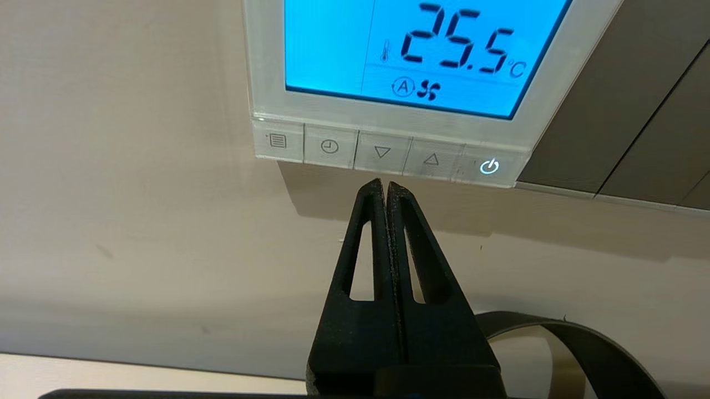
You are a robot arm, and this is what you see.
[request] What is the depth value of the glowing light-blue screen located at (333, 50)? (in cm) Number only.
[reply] 9.0
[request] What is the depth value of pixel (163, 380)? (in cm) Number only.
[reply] 22.4
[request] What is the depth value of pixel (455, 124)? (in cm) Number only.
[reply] 10.3
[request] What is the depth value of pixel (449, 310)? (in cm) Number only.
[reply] 8.0
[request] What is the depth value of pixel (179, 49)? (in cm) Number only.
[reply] 10.8
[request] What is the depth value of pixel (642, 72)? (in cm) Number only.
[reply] 9.4
